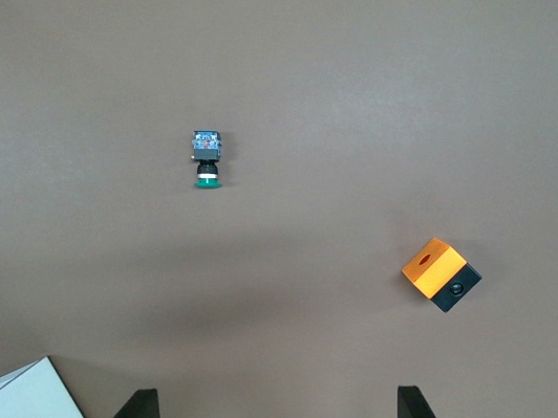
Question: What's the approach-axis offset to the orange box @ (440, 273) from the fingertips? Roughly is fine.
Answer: Approx. 39 centimeters

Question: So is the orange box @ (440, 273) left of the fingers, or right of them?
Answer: Right

